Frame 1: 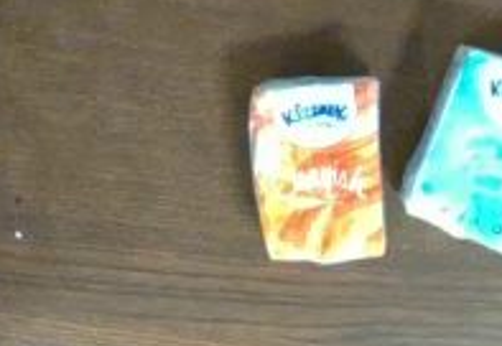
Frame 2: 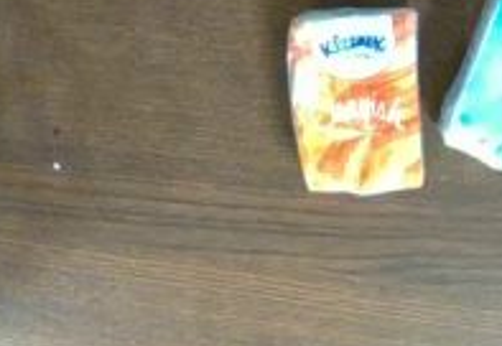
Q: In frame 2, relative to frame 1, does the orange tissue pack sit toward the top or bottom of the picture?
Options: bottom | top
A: top
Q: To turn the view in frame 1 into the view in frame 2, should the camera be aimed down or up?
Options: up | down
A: down
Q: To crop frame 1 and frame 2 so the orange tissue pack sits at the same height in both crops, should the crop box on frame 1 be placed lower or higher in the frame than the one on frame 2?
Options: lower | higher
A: lower
